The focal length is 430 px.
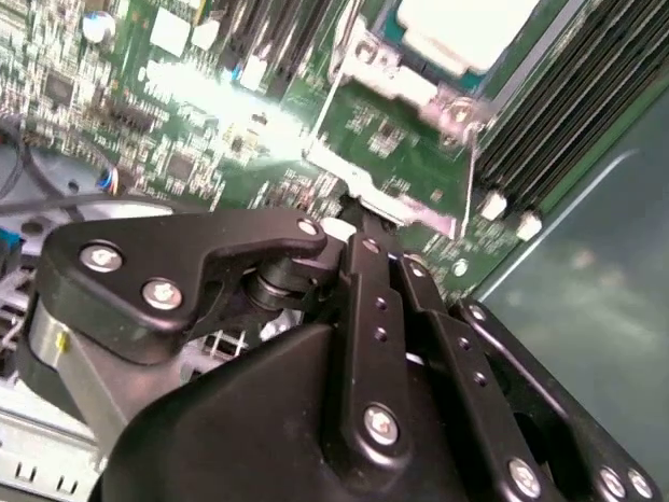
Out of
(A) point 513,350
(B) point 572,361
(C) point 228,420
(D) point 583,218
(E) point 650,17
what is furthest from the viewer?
(B) point 572,361

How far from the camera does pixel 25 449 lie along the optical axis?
0.613 ft

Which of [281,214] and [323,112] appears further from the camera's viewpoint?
[323,112]

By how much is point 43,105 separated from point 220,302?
6.07 inches

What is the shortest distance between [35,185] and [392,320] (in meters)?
0.194

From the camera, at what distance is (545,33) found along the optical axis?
16.4cm

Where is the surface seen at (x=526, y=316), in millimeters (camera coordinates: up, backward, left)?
(-32, -211, -95)

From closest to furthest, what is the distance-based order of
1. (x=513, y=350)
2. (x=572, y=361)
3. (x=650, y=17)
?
(x=513, y=350)
(x=650, y=17)
(x=572, y=361)

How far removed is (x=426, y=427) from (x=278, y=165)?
14.7cm

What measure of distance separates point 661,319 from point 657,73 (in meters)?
0.116

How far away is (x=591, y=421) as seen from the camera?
99 mm

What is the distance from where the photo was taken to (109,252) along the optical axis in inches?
2.95

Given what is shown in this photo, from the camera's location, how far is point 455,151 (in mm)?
193

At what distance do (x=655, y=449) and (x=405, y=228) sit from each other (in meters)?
0.222

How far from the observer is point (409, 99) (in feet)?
0.578

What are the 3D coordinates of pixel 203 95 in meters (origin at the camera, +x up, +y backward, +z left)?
(0.067, -0.183, 0.057)

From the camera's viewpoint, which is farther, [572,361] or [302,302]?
[572,361]

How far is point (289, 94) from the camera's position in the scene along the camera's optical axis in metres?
0.182

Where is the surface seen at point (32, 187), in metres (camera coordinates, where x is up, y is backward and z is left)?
(0.030, -0.201, 0.144)

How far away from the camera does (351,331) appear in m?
0.084

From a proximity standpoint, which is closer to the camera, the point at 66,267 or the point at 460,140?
the point at 66,267

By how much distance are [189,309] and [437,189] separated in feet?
0.506

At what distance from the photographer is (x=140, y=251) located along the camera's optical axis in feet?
0.259
